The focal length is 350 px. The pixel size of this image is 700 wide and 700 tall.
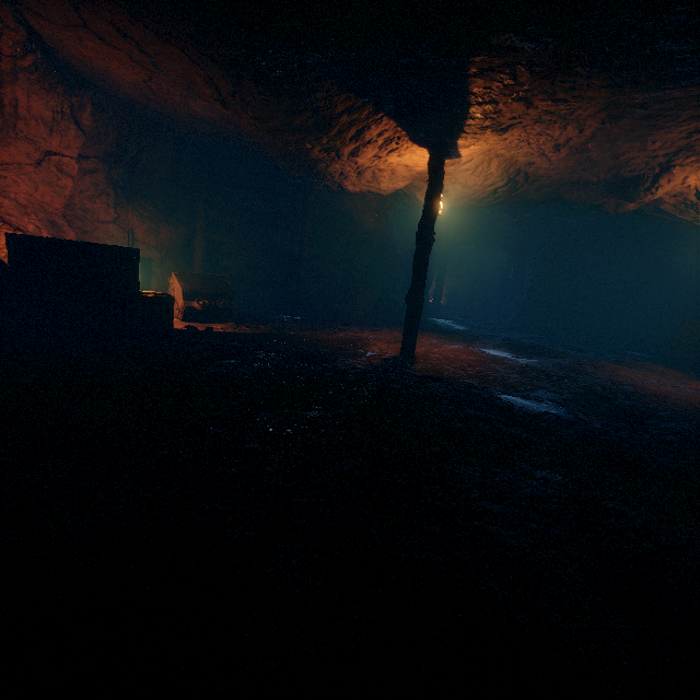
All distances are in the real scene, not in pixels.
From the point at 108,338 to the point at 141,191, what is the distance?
7.14 meters

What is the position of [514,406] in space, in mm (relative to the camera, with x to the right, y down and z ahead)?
(2533, 867, 5387)

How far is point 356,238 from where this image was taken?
14.2 metres

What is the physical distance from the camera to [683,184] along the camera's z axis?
28.3 ft

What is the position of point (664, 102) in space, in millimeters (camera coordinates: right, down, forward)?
(5661, -4460, 6301)

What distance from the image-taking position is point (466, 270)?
86.2 feet

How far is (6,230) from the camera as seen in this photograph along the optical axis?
7531 millimetres

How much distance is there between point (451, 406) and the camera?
4.91 m

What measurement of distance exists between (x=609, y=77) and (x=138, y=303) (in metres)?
8.64

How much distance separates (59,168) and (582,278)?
64.6 feet

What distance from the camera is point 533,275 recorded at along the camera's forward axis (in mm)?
17125

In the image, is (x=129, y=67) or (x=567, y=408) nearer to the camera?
(x=567, y=408)

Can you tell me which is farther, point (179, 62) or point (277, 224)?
point (277, 224)

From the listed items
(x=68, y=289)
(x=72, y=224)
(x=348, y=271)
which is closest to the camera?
(x=68, y=289)

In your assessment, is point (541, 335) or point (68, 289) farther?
point (541, 335)

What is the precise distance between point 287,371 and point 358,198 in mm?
9137

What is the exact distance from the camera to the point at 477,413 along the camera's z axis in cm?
482

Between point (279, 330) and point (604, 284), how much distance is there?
1521cm

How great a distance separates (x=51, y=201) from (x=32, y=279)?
398 centimetres

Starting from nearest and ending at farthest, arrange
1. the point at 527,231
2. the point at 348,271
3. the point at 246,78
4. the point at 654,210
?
the point at 246,78 → the point at 654,210 → the point at 348,271 → the point at 527,231

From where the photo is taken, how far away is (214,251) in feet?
44.3

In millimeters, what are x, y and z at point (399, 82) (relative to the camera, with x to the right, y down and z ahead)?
(844, -4537, 5938)

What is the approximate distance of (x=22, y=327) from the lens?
657 centimetres
